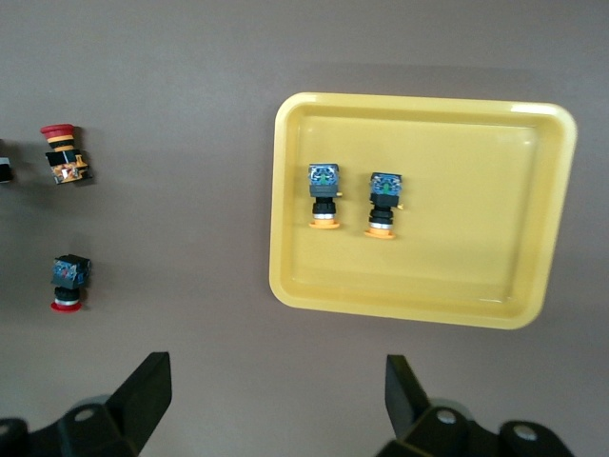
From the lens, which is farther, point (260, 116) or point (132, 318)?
point (132, 318)

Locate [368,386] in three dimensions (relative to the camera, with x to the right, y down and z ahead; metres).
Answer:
(0.087, 0.219, 0.515)

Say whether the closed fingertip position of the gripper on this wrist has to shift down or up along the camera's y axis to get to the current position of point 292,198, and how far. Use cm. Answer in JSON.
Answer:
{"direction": "up", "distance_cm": 10.0}

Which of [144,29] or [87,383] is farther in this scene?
[87,383]

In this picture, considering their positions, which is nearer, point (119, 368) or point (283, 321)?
point (283, 321)

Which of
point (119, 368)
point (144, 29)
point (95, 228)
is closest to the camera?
point (144, 29)

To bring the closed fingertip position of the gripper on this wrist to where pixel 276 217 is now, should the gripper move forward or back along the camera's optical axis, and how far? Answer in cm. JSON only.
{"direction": "forward", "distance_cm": 29.6}

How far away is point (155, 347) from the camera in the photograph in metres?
0.550

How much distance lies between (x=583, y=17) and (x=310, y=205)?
362 mm

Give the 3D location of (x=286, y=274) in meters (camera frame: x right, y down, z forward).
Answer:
(-0.027, 0.059, 0.488)

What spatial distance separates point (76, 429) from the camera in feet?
0.326

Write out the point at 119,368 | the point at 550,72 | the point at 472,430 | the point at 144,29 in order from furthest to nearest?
1. the point at 119,368
2. the point at 144,29
3. the point at 550,72
4. the point at 472,430

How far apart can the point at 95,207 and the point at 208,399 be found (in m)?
0.328

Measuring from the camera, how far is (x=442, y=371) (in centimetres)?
49.7

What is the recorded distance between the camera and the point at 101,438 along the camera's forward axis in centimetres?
9.6

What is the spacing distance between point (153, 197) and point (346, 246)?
0.270 metres

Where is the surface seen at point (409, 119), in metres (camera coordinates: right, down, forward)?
(0.122, -0.131, 0.436)

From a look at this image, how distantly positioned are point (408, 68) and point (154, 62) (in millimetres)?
315

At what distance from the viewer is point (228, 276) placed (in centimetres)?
51.0

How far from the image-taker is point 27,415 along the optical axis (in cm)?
61.0

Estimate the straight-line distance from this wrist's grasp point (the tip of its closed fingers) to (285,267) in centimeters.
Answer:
32.3

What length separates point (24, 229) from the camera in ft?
1.763

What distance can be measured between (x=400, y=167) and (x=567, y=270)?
0.797ft

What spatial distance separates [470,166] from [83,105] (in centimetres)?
50.5

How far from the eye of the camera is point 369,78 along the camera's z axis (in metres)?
0.435

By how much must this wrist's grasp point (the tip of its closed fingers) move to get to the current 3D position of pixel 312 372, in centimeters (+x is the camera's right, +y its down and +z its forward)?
(1.9, 14.3, 35.9)

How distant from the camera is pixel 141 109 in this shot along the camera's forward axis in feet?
1.567
